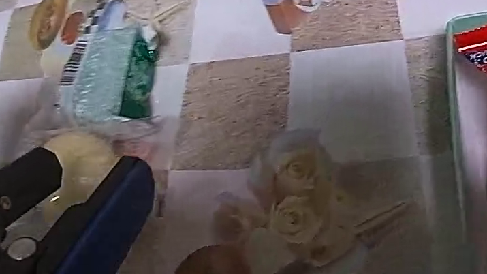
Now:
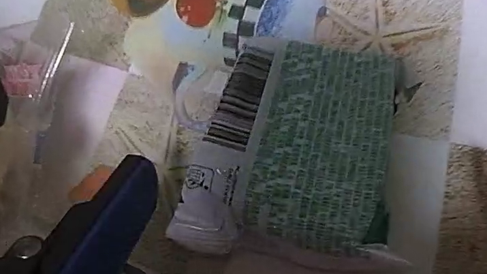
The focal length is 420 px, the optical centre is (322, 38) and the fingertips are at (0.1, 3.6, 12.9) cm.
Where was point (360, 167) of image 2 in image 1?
[114, 77]
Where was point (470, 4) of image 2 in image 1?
out of view
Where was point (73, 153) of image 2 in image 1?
[20, 124]
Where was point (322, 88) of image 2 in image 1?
[104, 48]
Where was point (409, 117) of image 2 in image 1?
[165, 56]
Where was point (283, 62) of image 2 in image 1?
[91, 43]
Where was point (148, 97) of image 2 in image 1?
[51, 85]
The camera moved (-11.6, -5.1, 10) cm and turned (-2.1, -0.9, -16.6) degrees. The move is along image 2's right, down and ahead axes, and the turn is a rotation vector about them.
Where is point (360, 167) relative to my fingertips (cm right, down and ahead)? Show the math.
Match in image 1: (114, 77)
Lens distortion: too large to triangulate
Depth by eye ≈ 10.3 cm
Right of the camera ≈ 1.0 cm
Down from the camera ≈ 3.3 cm
From the fingertips = (right, down, depth) − fingertips = (1.0, 3.3, 10.3) − (0.1, 3.6, 12.9) = (0.9, -0.3, -2.6) cm
Between the fingers? maybe
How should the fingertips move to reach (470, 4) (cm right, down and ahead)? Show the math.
Match in image 1: out of view, so can't triangulate
Depth by eye ≈ 16.0 cm
Right of the camera ≈ 5.9 cm
Down from the camera ≈ -1.3 cm
From the fingertips = (right, down, depth) − fingertips = (5.9, -1.3, 16.0) − (0.1, 3.6, 12.9) = (5.8, -4.9, 3.1) cm
Between the fingers? no
